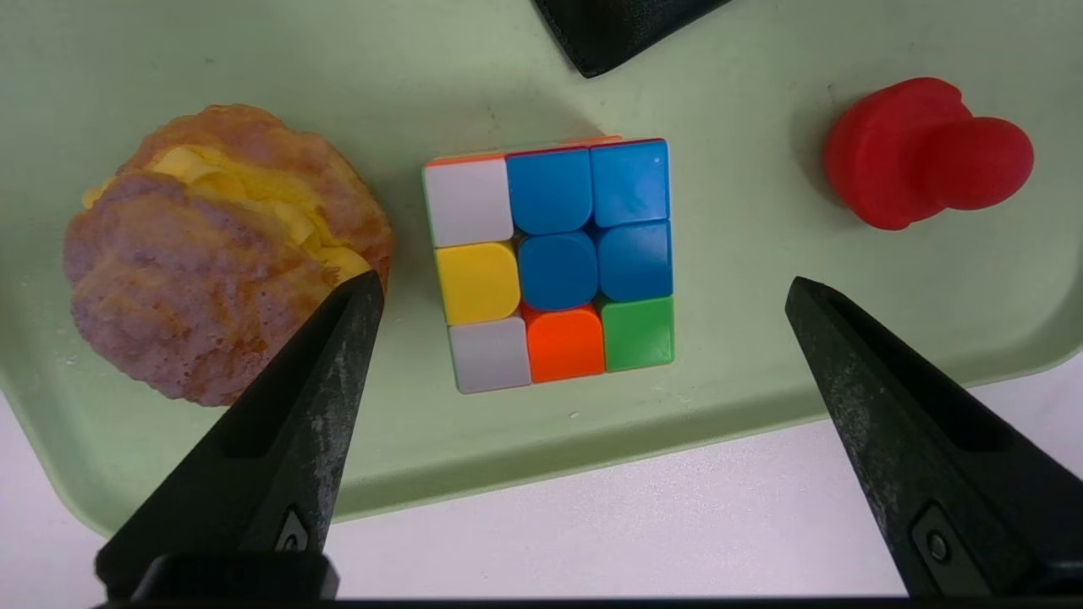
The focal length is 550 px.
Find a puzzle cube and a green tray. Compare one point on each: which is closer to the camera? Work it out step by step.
Puzzle cube: pixel (558, 290), depth ≈ 13.0 cm
Green tray: pixel (423, 81), depth ≈ 16.3 cm
Comparison: 13.0 < 16.3
Closer to the camera: puzzle cube
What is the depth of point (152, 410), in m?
0.181
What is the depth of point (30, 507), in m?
0.186
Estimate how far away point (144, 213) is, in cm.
11.6
